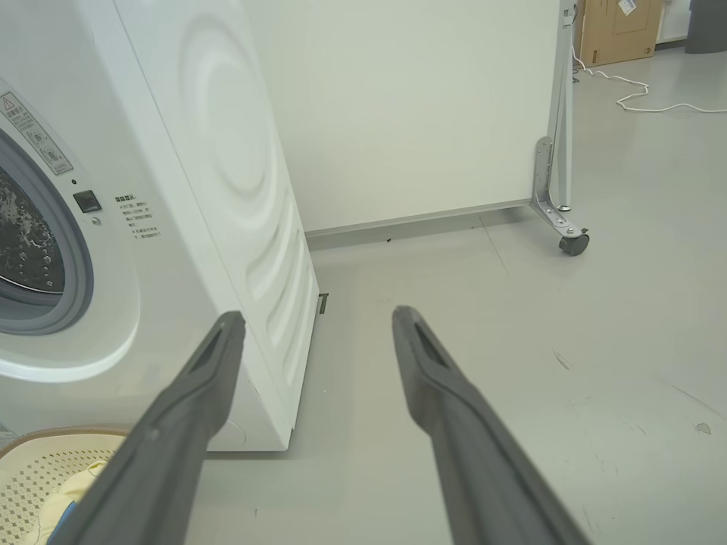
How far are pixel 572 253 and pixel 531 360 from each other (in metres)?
0.347

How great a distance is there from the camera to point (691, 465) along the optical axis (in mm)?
513

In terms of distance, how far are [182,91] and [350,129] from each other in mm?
570

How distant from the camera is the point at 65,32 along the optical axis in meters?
0.252

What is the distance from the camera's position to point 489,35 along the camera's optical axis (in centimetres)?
81.1

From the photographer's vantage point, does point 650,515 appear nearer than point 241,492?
Yes

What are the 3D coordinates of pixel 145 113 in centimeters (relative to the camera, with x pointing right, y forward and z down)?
(-19.4, 31.1, -14.3)

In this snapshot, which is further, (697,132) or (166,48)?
(697,132)

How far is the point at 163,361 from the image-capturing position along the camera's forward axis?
0.456 meters

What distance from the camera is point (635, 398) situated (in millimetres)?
601

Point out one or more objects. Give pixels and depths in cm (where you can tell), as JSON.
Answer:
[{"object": "white wall panel", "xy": [412, 113], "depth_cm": 88.6}, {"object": "white cable", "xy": [692, 110]}]

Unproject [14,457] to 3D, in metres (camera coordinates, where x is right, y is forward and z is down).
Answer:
(-0.539, 0.508, 0.289)

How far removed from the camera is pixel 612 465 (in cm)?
52.7

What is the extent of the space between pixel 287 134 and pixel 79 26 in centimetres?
65.9

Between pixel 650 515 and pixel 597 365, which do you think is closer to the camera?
pixel 650 515

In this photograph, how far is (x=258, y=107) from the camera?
60.0cm

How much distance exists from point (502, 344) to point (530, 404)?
0.434ft

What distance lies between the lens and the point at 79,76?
27.0cm
